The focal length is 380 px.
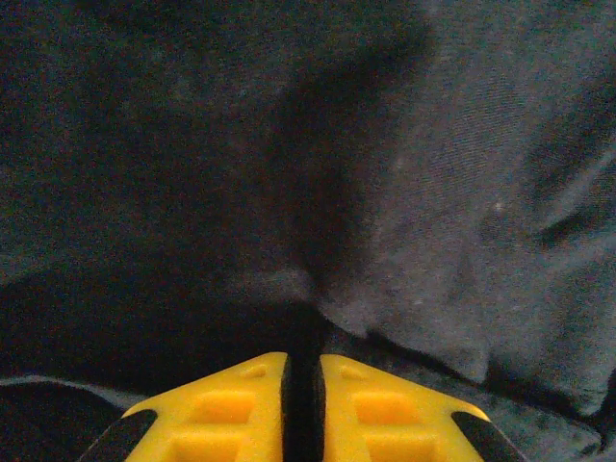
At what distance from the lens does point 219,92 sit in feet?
0.275

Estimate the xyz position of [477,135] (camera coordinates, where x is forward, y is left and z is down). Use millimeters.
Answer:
(95, -44, -25)

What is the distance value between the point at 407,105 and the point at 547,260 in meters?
0.070

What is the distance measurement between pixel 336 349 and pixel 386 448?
52mm

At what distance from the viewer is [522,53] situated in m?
0.086

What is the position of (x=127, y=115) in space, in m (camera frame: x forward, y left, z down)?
(0.085, 0.039, -0.027)

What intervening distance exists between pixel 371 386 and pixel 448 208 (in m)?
0.053

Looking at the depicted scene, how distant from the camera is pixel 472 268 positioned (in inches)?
4.39

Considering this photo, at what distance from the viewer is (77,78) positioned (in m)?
0.081

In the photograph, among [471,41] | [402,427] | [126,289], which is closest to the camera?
[402,427]

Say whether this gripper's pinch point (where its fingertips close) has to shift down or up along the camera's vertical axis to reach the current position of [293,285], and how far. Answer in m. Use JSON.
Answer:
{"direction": "up", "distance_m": 0.020}

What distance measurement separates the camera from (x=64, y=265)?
0.331ft

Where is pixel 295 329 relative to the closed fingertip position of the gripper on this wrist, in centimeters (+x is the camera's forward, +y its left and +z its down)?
(2.0, 0.3, -0.6)

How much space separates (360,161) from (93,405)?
4.36 inches

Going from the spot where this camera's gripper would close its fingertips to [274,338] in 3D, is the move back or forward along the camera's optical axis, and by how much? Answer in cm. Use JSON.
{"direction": "forward", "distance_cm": 2.0}

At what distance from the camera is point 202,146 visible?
0.089 m

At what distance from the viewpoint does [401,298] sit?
0.355 ft

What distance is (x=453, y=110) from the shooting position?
0.090 m

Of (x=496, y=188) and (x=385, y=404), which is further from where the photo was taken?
(x=496, y=188)

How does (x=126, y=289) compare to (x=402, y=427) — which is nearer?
(x=402, y=427)

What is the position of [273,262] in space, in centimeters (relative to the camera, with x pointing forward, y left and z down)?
(10.4, 0.8, 0.8)

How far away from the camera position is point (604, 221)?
106 mm

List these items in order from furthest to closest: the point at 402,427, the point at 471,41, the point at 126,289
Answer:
the point at 126,289 → the point at 471,41 → the point at 402,427

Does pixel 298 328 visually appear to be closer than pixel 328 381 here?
No

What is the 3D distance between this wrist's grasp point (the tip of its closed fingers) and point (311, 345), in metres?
0.021

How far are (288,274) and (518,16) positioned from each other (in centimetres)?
8.1
